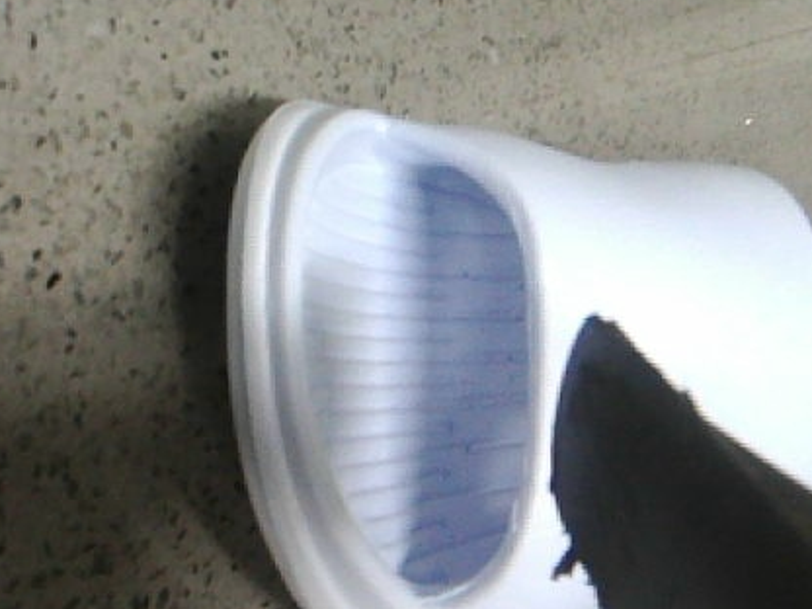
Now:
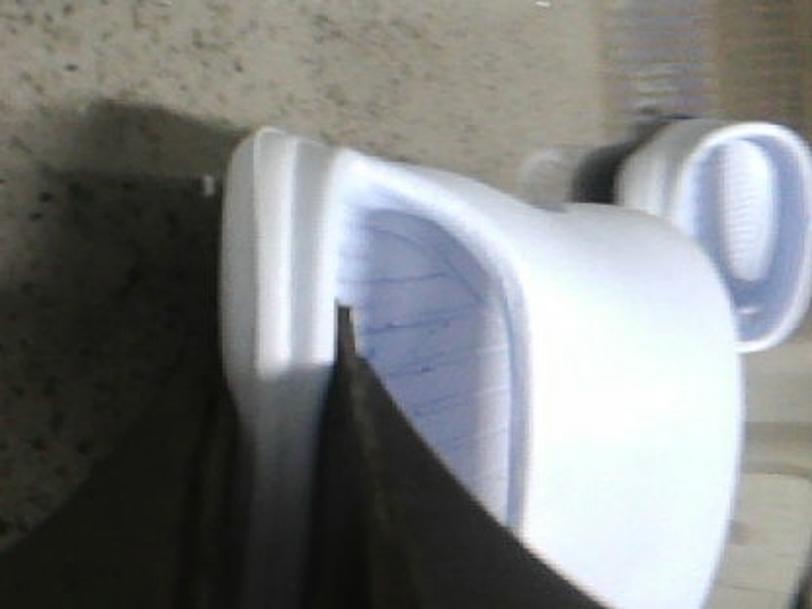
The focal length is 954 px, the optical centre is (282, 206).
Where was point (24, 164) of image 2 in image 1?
hidden
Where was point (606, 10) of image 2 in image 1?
out of view
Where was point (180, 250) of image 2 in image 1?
hidden
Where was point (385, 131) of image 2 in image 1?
hidden
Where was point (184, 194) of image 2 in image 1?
hidden
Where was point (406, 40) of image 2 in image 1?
[610, 150]
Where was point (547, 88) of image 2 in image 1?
hidden
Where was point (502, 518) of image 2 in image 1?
hidden
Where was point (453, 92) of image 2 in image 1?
hidden
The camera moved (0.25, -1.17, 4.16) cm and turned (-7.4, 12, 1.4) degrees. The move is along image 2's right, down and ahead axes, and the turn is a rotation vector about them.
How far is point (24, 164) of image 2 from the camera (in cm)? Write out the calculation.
In image 1: hidden, so can't triangulate
Depth by eye ≈ 13.6 cm
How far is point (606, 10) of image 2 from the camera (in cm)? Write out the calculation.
In image 1: out of view, so can't triangulate
Depth by eye ≈ 39.5 cm
